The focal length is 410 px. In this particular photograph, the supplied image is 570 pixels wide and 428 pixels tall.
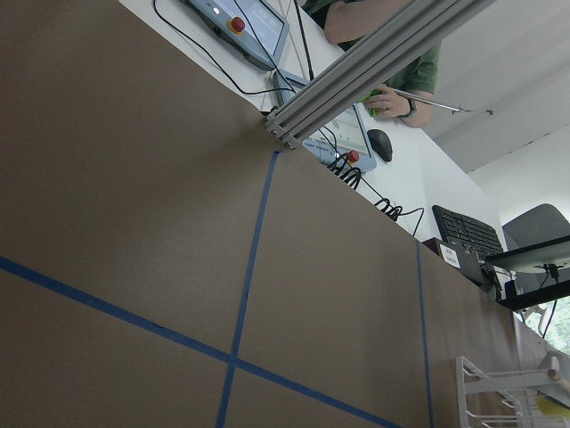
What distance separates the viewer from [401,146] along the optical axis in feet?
4.302

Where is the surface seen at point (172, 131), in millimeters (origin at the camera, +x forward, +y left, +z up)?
(542, 148, 111)

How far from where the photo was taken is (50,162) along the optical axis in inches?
16.30

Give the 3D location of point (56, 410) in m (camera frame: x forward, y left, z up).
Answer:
(0.334, 0.186, -0.157)

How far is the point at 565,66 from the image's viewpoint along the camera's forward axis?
7.115 ft

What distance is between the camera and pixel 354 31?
1212 mm

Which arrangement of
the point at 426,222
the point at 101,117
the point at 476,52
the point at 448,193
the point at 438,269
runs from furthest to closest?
the point at 476,52
the point at 448,193
the point at 426,222
the point at 438,269
the point at 101,117

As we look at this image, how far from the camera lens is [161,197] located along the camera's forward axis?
48.8cm

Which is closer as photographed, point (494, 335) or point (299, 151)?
point (299, 151)

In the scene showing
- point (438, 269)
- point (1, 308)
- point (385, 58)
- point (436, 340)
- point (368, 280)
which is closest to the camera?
point (1, 308)

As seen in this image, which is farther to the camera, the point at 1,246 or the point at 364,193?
the point at 364,193

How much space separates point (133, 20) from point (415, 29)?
380 millimetres

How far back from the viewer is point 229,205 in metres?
0.557

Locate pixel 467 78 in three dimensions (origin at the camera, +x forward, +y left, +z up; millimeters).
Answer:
(2644, -1161, 878)

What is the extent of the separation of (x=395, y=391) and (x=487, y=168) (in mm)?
2008

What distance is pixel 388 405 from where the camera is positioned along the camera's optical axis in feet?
2.008

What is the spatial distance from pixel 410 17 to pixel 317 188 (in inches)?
11.83

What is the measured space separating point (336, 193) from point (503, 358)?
583 mm

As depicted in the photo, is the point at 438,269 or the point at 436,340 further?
the point at 438,269

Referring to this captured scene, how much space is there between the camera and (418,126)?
1446 millimetres

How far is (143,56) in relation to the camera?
56.1cm

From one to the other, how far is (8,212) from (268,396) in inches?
12.93

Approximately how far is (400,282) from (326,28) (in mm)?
825
